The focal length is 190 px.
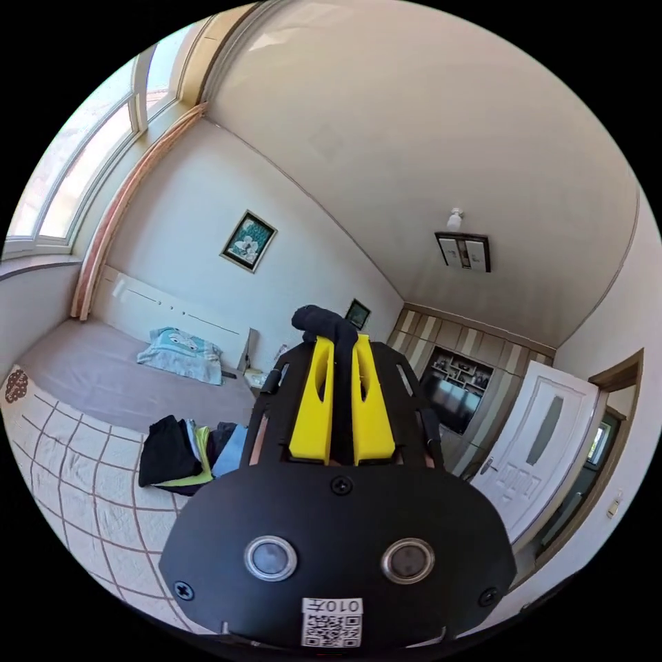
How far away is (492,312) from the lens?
115.28 inches

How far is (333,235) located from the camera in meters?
2.937

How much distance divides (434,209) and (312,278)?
1.976 m

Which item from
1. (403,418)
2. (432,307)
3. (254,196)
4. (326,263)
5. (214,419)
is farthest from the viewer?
(432,307)

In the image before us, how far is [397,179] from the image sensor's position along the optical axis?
5.162ft

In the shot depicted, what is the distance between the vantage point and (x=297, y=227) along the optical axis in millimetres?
2507

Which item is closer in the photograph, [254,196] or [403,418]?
[403,418]

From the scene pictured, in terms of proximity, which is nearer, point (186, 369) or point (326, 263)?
point (186, 369)

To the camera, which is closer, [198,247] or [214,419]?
[214,419]

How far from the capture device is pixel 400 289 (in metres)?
4.233

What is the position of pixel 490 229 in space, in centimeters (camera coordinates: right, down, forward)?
(172.7, -117.3, 149.3)

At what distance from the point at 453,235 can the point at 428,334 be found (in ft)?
8.878

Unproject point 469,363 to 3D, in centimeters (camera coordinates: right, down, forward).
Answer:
(285.5, 54.2, 344.7)

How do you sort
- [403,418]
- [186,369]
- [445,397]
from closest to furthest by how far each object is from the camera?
[403,418] → [186,369] → [445,397]

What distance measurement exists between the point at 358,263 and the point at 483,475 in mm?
3692

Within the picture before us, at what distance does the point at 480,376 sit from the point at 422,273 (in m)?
2.397

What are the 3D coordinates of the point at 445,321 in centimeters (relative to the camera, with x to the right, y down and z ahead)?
(261.7, -37.5, 404.4)

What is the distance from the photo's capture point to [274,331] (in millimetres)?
2789

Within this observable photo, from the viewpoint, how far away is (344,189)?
2059mm

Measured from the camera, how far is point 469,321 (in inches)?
145.29

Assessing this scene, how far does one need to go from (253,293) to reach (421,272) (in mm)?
2806

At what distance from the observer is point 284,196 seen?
7.268 ft

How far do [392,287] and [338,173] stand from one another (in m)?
2.976
